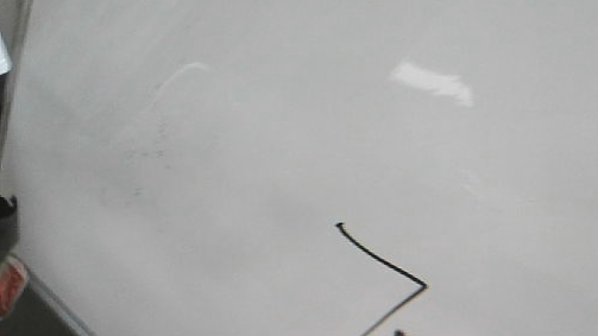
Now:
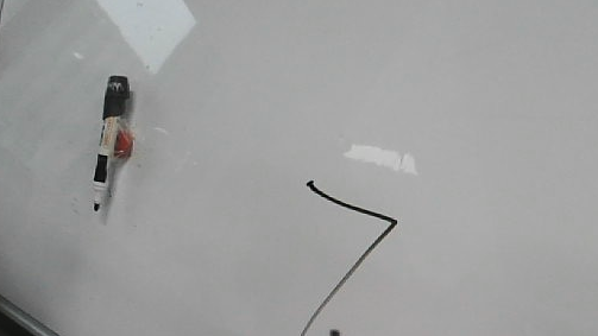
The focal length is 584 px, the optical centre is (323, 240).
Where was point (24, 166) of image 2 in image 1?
[54, 145]
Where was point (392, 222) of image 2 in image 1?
[422, 286]
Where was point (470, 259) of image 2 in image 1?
out of view
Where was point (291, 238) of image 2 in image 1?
[315, 279]
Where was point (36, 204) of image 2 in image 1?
[64, 187]
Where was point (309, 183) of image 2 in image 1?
[339, 224]
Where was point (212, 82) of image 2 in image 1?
[244, 93]
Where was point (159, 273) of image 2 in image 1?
[181, 285]
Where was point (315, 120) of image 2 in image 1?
[350, 158]
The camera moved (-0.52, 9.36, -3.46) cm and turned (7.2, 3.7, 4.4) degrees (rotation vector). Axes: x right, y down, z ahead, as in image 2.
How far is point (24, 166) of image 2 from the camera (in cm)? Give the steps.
Same point in image 1: (54, 145)
Lens distortion: small
Corrected for the turn = (54, 145) rotated by (-7.2, -3.7, -4.4) degrees = (6, 240)
Parallax in y = 240 - 166 = 74 px
Pixels from centre = 240 - 240 = 0 px
Depth = (focal length * move down - pixels from centre * move ahead) / parallax = (584 * 9.36 - 0 * (-3.46)) / 74 = (5466.24 - 0) / 74 = 5466.24 / 74 = 73.9 cm
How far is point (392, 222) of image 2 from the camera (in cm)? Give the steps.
Same point in image 1: (422, 286)
Lens distortion: small
Corrected for the turn = (422, 286) rotated by (-7.2, -3.7, -4.4) degrees = (391, 354)
Parallax in y = 354 - 222 = 132 px
Pixels from centre = 354 - 240 = 114 px
Depth = (focal length * move down - pixels from centre * move ahead) / parallax = (584 * 9.36 - 114 * (-3.46)) / 132 = (5466.24 - (-394.44)) / 132 = 5860.68 / 132 = 44.4 cm
